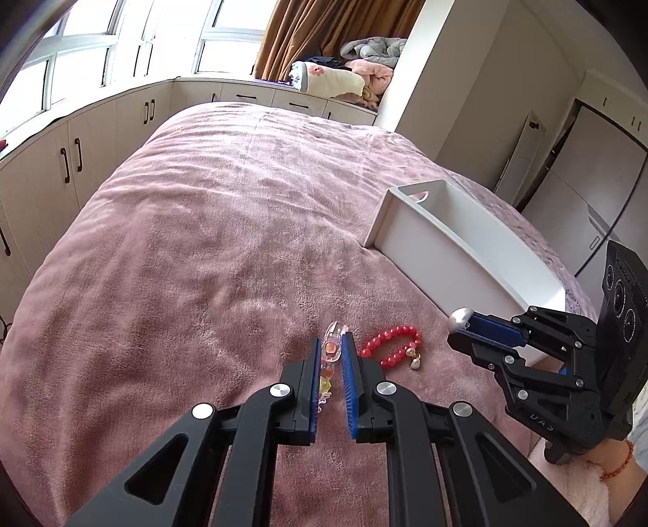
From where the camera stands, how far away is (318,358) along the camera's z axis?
10.3 cm

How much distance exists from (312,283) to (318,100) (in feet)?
5.304

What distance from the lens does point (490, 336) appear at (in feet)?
0.516

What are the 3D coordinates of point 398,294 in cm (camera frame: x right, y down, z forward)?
(8.7, 1.8, 29.5)

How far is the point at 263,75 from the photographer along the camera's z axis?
143.3 centimetres

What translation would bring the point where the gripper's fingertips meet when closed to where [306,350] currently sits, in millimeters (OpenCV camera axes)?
(-17, 26, 79)

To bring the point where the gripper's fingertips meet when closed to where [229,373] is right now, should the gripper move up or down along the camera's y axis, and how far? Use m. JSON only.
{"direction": "down", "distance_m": 0.037}

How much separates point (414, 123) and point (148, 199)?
1.540 metres

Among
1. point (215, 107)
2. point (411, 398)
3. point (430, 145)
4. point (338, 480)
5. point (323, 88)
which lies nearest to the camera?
point (411, 398)

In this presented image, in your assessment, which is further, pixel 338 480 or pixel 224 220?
pixel 224 220

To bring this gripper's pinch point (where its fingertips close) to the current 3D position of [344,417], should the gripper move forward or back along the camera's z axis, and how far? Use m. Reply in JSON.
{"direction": "forward", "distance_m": 0.050}

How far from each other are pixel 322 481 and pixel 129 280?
0.775 feet

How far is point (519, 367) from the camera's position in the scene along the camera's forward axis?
116 millimetres

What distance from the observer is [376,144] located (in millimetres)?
650

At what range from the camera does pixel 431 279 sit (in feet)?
0.991

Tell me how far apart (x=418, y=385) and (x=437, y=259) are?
0.151m

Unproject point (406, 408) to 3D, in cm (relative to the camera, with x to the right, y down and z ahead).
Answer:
(2.5, 4.0, 6.8)

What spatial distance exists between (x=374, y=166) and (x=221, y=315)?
0.520m

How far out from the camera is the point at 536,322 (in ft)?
0.474

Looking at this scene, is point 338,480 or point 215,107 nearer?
point 338,480

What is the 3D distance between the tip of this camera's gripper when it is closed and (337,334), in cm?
0.8

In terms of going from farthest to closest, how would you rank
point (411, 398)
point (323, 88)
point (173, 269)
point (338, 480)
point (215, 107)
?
point (323, 88) > point (215, 107) > point (173, 269) > point (338, 480) > point (411, 398)

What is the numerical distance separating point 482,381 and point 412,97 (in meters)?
1.521

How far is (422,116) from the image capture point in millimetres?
1221

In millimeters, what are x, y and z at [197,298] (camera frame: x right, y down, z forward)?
(-115, 17, 201)

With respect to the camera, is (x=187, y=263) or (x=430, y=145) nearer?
(x=187, y=263)

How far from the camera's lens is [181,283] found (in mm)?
203
